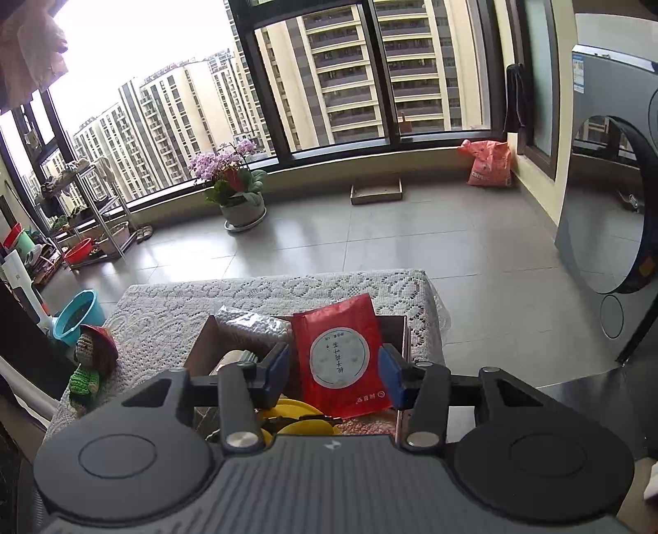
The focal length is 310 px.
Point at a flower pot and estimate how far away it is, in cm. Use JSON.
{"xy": [243, 214], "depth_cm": 167.4}
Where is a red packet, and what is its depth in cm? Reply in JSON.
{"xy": [339, 338], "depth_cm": 23.5}
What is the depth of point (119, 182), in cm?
205.4
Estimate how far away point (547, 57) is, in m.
0.773
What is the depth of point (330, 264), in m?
1.319
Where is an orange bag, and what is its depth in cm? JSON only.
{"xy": [490, 171], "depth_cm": 145.7}
